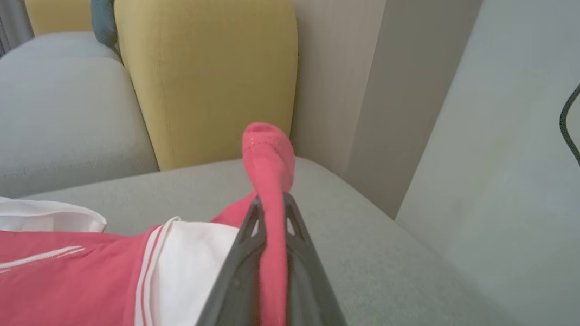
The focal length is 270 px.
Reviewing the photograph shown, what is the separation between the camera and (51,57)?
4.200 feet

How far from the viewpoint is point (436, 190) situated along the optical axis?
25.55 inches

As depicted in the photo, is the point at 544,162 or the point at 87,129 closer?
the point at 544,162

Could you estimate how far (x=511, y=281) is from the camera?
52.4 cm

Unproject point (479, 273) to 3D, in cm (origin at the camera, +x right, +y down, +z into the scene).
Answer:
(40.6, 23.6, 57.6)

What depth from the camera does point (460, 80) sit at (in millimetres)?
577

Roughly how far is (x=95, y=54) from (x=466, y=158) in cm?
173.7

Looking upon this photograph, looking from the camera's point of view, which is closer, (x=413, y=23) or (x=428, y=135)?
(x=413, y=23)

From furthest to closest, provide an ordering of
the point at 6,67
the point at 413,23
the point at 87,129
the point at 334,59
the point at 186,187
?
the point at 6,67 → the point at 87,129 → the point at 334,59 → the point at 413,23 → the point at 186,187

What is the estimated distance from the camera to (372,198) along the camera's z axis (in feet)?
2.095

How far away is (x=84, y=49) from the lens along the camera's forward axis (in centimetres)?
154.6

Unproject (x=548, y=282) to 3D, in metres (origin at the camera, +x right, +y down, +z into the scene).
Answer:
(0.456, 0.211, 0.470)

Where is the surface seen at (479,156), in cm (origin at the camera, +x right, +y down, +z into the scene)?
(38.1, -1.3, 56.2)

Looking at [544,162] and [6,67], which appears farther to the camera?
[6,67]

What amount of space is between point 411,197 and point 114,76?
1.172 meters

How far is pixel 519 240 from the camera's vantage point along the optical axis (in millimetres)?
509

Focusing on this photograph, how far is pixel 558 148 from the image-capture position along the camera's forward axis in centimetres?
44.7

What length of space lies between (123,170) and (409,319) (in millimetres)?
561

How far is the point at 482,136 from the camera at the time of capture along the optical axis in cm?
55.1

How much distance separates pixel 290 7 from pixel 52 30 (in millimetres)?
2568

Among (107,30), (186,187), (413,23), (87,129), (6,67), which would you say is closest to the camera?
(186,187)

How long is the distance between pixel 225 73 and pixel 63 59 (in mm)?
1283

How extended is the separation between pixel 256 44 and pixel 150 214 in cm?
35.6
